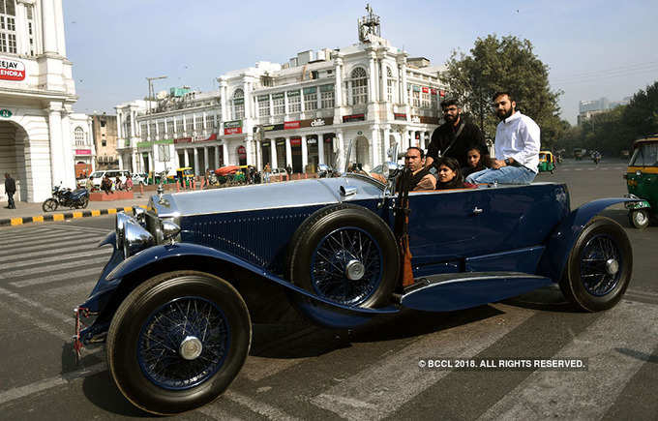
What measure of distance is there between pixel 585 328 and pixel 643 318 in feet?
2.04

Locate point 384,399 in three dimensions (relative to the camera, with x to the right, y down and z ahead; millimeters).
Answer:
(334, 1131, 2844)

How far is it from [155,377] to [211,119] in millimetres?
65733

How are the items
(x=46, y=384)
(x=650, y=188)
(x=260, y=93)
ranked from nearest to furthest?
(x=46, y=384)
(x=650, y=188)
(x=260, y=93)

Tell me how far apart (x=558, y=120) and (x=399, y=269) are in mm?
58553

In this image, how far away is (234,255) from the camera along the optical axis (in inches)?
135

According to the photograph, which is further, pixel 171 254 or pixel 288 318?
pixel 288 318

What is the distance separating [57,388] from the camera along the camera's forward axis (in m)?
3.23

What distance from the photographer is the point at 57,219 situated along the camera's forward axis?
1750cm

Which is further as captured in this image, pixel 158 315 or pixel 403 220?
pixel 403 220

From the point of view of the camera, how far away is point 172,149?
70.0 meters

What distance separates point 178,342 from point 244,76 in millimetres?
59513

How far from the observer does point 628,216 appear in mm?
9672

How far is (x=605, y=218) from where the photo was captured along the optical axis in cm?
450

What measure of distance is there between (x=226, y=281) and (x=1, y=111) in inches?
1034

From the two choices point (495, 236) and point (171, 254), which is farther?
point (495, 236)

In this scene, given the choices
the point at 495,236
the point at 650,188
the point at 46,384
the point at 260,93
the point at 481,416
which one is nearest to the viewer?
the point at 481,416

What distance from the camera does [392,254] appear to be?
11.7 feet

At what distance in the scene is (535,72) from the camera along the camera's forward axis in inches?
1956

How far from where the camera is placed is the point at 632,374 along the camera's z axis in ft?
10.0

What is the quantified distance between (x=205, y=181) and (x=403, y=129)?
24.7m

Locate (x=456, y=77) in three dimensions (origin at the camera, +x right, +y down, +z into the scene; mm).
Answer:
(13838, -14417, 51594)

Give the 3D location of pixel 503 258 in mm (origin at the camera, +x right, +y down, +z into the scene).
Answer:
(1565, 433, 4250)
